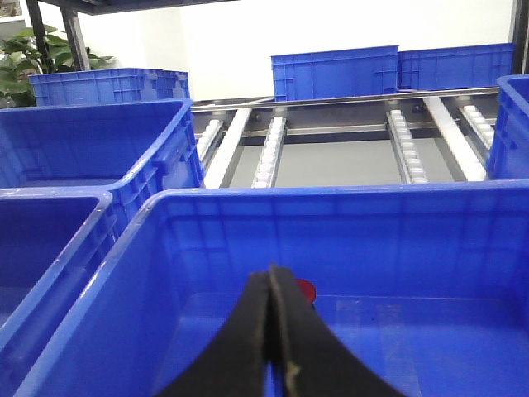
With respect to the gripper tips, the lateral displacement of the blue crate seen at [417, 269] is 7.0in right.
The gripper's remaining advance to be level with the blue crate seen at [417, 269] is 12.1in.
